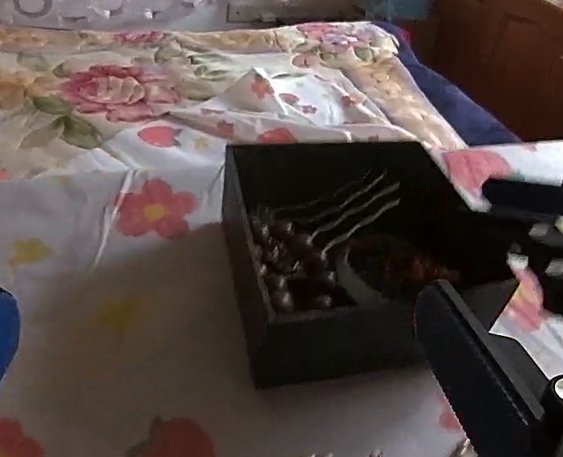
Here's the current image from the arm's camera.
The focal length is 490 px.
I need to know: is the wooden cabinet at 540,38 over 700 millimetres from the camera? yep
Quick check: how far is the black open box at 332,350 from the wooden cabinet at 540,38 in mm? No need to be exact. My estimate is 1593 millimetres.
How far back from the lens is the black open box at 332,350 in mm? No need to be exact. Estimated at 215 millimetres.
